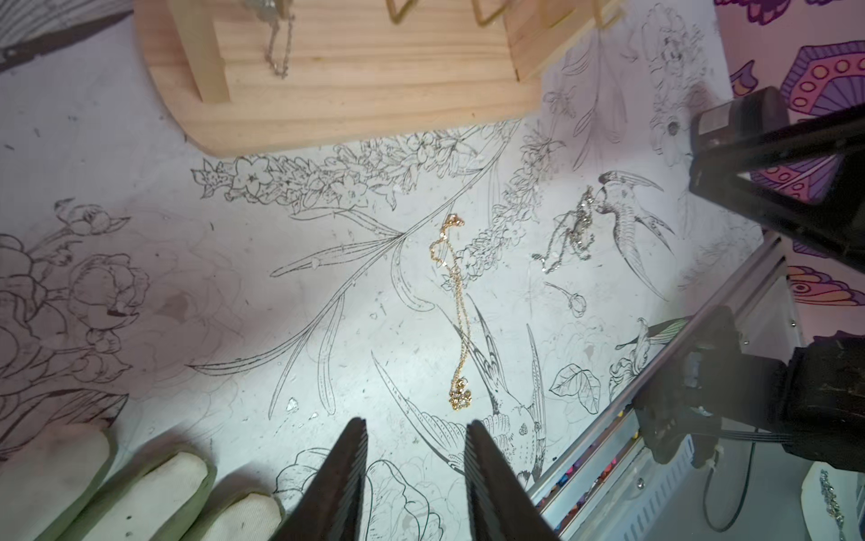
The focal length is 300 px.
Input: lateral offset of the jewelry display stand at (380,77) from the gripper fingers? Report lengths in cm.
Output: 2.3 left
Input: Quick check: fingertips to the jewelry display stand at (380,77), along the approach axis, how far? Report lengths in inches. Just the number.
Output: 6.0
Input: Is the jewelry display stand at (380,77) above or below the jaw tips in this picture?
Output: above
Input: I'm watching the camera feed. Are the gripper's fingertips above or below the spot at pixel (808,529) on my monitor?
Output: above
